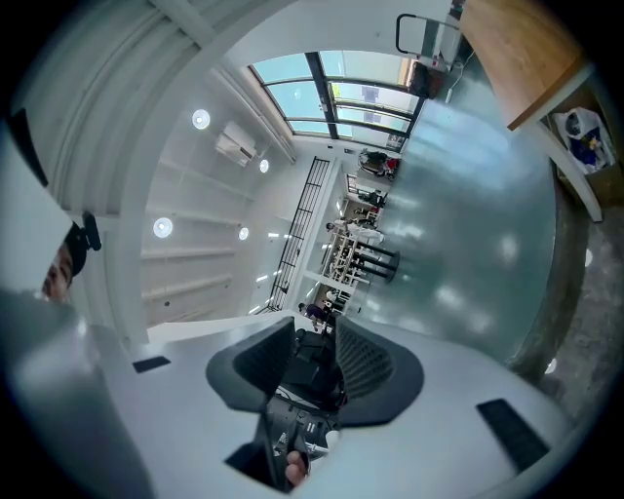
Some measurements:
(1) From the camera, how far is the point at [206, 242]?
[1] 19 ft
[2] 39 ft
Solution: [1]
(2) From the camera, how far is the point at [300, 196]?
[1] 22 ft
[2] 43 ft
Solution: [1]
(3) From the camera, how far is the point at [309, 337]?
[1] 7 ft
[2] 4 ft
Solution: [1]
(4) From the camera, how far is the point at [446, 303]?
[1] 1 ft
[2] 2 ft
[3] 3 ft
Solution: [3]
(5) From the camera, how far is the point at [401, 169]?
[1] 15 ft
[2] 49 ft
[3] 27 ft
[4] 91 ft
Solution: [1]
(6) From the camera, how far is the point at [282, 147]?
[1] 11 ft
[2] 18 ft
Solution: [2]
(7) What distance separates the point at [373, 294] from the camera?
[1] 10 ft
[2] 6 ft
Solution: [1]
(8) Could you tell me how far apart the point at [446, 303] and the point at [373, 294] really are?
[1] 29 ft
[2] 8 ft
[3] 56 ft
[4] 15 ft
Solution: [2]
